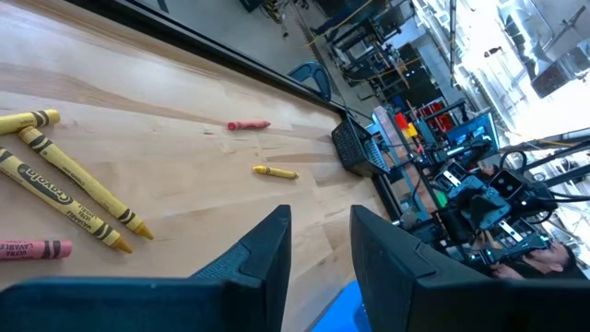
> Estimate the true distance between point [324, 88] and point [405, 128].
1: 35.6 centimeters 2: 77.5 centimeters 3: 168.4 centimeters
3
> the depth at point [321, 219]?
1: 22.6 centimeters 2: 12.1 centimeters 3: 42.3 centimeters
3
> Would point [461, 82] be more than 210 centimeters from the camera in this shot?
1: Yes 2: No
1
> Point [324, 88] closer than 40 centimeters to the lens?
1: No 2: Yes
1
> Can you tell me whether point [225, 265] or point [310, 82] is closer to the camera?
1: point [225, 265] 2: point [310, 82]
1
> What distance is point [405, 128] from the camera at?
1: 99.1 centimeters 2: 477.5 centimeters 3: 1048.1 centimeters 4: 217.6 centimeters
4
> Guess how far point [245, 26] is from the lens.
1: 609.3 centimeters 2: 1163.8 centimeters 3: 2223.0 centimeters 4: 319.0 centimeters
4
